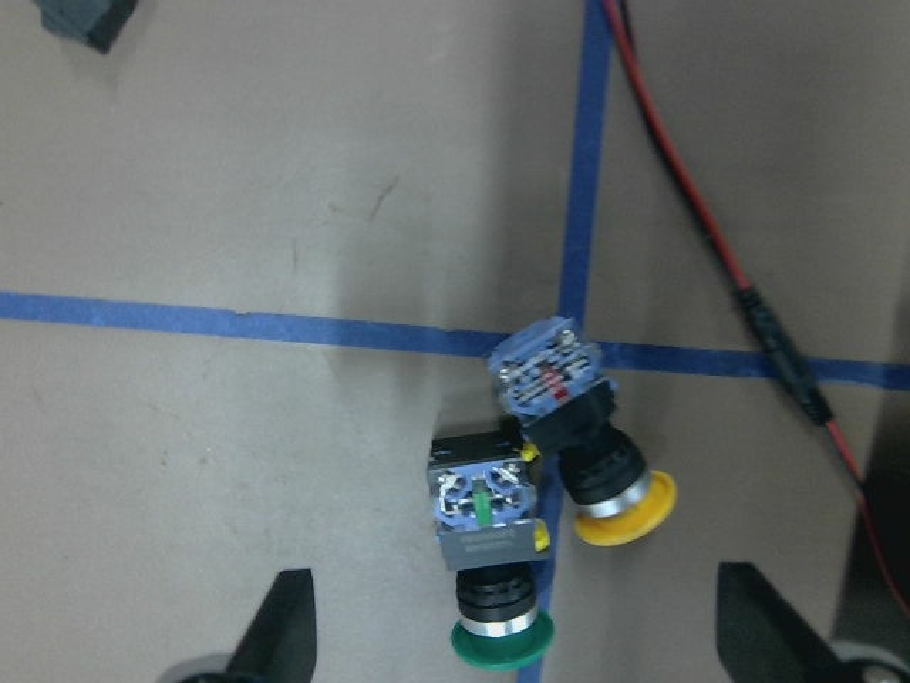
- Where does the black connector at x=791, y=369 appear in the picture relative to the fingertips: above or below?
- above
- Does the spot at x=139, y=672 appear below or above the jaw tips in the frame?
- below
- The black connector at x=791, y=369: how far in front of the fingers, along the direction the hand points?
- 3.4 inches
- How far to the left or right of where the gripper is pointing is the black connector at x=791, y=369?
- 4.3 inches right
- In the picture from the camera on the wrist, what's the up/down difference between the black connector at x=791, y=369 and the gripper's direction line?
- 1.5 inches up
